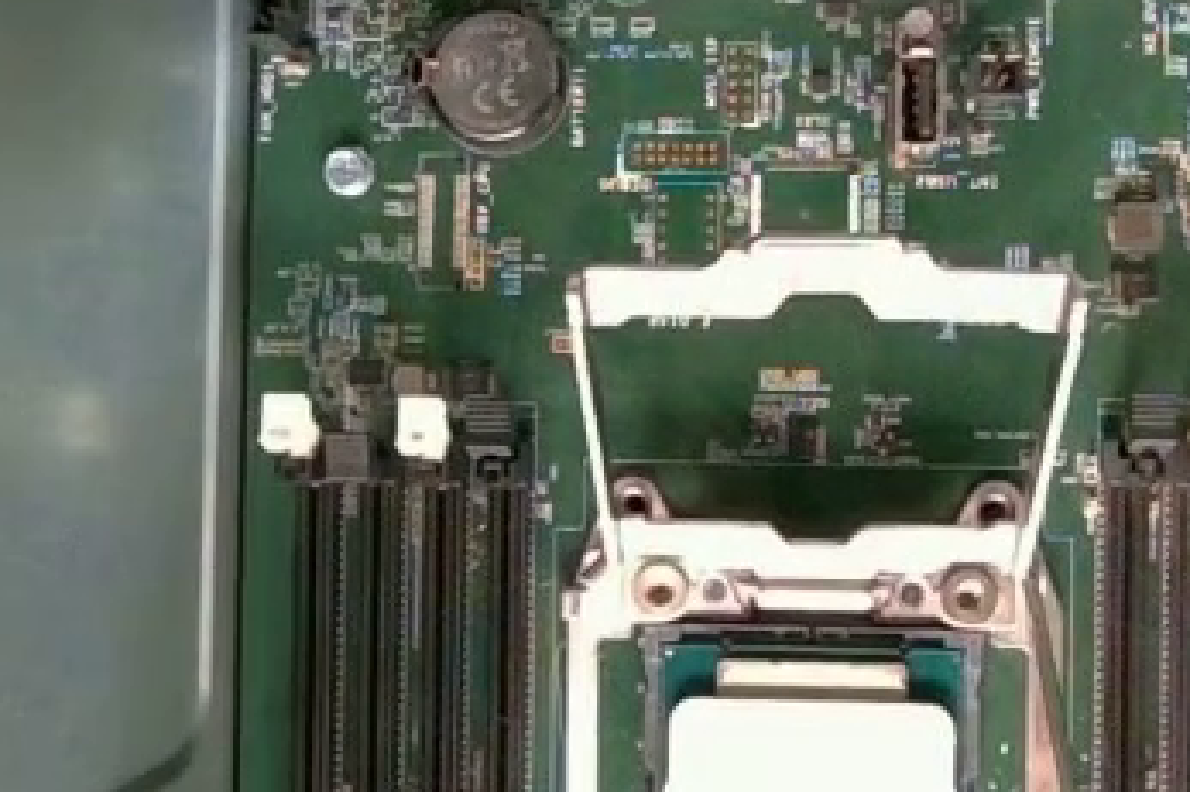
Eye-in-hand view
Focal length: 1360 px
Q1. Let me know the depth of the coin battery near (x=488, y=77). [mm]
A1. The depth is 209 millimeters.

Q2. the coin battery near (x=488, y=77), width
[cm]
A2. Roughly 2.3 centimeters.

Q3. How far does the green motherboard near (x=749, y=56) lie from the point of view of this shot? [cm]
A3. 21.3 centimeters, roughly.

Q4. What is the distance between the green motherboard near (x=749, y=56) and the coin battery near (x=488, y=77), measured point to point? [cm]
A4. About 4.1 centimeters.

